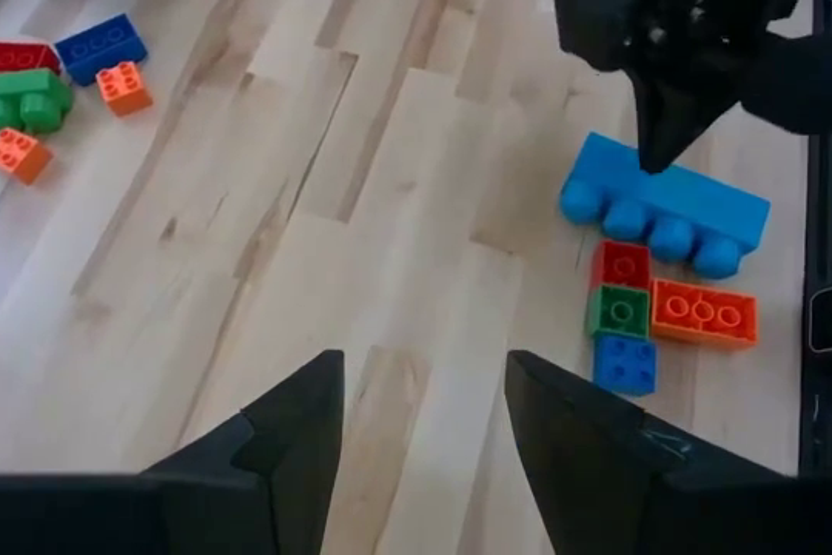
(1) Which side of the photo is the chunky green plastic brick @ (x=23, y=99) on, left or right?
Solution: left
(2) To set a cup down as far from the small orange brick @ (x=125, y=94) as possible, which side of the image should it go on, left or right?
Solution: right
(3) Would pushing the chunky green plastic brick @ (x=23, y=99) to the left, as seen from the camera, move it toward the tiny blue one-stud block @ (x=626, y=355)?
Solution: no
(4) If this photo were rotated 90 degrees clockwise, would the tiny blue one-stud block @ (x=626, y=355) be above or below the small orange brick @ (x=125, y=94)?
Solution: below
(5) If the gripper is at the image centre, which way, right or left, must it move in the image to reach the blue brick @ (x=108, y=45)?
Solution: left
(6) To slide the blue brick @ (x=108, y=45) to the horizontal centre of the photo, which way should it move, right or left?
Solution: right
